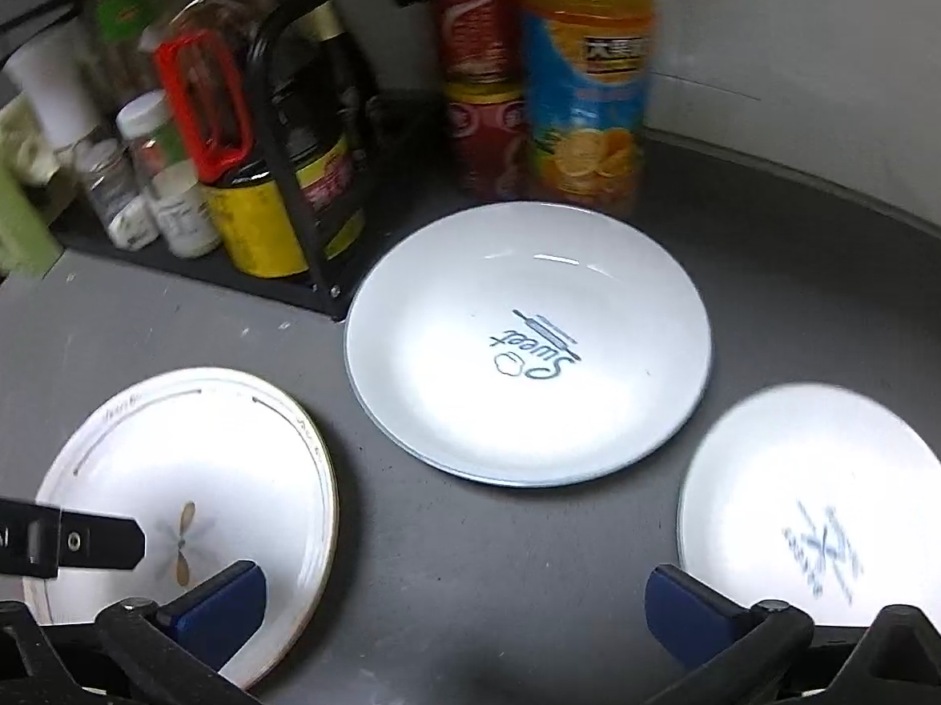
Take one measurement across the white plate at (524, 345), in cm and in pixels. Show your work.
True span ≈ 19.3 cm
Edge pixels: (346, 344), (710, 344)
Span in the image = 710 − 346 = 364 px
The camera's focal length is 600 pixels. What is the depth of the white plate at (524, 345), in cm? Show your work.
Depth = focal length × true span ÷ span in the image = 600 × 19.3 ÷ 364 = 31.8 cm
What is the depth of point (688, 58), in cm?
31.9
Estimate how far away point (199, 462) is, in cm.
31.6
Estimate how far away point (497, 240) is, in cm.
35.9
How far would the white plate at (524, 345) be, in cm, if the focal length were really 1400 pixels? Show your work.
Depth = focal length × true span ÷ span in the image = 1400 × 19.3 ÷ 364 = 74.2 cm
